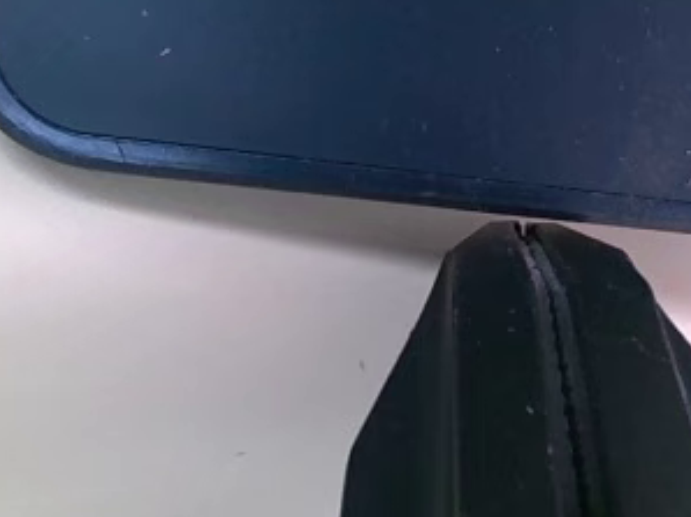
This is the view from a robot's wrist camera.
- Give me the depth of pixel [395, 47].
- The estimated depth of pixel [395, 47] from the camera is 0.090 metres.
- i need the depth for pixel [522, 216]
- In this image, the depth of pixel [522, 216] is roughly 0.097 metres.
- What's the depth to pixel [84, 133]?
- Along the camera's viewing axis, pixel [84, 133] is 0.091 metres out.
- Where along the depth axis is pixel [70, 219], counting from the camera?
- Pixel [70, 219] has a depth from the camera of 0.105 metres.
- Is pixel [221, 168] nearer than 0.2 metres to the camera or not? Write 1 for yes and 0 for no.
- 1
